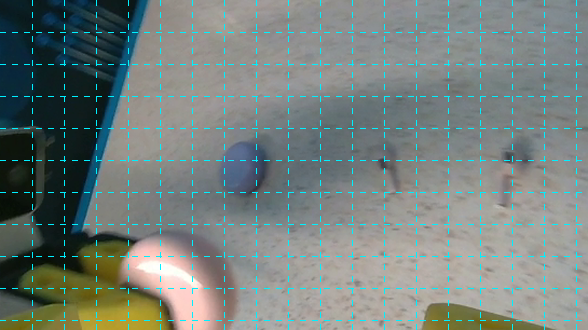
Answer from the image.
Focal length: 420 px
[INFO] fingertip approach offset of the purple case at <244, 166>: 265 mm
